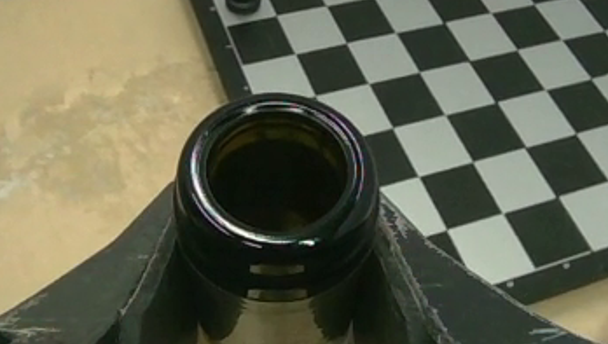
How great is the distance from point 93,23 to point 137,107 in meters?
0.079

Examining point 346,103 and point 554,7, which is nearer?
point 346,103

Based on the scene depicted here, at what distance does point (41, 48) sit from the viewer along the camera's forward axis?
0.482 metres

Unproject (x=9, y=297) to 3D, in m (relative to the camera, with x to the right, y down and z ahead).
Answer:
(-0.151, 0.064, 0.389)

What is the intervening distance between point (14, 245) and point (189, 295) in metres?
0.323

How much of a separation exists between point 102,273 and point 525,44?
45.0 centimetres

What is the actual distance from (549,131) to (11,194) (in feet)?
1.038

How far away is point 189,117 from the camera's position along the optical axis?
463mm

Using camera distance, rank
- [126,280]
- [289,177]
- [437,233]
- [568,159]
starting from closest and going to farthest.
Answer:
[126,280] → [289,177] → [437,233] → [568,159]

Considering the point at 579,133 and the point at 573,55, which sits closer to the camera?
the point at 579,133

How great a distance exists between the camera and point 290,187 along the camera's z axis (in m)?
0.118

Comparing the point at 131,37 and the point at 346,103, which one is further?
the point at 131,37

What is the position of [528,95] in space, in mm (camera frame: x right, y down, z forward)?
(140, -49, 477)

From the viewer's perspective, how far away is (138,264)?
100 mm

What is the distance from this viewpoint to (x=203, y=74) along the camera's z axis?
1.585 ft

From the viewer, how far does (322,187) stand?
0.377 ft

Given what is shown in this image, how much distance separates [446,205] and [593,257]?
3.24 inches

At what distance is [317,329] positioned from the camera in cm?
11.2

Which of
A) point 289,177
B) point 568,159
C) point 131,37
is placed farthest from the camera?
point 131,37

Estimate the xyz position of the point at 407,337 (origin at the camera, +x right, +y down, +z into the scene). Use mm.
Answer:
(11, 18, 84)

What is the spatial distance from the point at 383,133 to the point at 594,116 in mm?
136

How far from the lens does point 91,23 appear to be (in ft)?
1.635

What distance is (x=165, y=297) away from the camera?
98mm
